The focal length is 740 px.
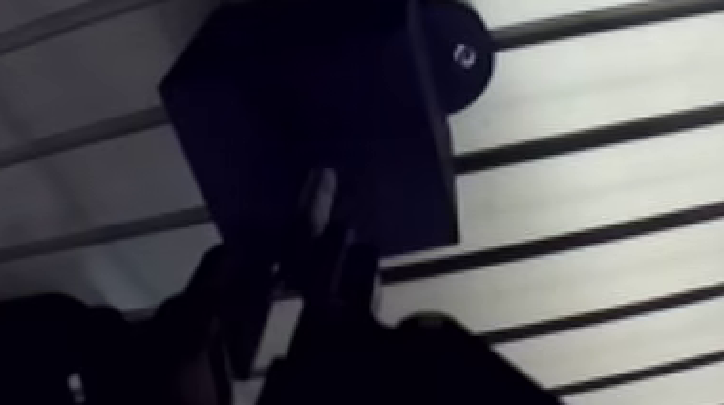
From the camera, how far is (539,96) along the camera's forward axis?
0.901ft

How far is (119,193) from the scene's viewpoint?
0.311 metres

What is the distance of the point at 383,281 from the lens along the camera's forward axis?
0.332m

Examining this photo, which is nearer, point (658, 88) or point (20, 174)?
point (658, 88)

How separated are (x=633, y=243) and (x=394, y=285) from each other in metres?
0.110

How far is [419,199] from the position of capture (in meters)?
0.221

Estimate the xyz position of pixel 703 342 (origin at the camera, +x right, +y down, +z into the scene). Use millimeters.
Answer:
(176, 74, 346)

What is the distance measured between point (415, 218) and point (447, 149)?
2.4 centimetres

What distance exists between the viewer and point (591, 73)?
0.267 metres

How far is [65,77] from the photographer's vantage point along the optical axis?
280 mm

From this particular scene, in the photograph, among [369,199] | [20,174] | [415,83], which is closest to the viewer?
[415,83]

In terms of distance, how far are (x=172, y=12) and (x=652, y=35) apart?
18.2 centimetres

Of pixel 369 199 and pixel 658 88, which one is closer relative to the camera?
pixel 369 199

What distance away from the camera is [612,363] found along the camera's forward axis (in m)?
0.356

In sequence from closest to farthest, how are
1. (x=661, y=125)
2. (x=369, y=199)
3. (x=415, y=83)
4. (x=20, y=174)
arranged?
1. (x=415, y=83)
2. (x=369, y=199)
3. (x=661, y=125)
4. (x=20, y=174)

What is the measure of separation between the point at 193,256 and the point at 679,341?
0.800 feet

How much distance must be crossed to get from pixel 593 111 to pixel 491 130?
0.134 ft

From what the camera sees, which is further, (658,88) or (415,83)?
(658,88)

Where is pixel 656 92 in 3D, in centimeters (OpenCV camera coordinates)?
(11.5, -4.3, 27.0)

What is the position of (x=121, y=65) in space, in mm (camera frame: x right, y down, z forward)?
(-96, -53, 277)

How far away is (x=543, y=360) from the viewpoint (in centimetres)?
35.6

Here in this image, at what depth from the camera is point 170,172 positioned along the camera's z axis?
304mm

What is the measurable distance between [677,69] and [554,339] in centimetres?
14.9
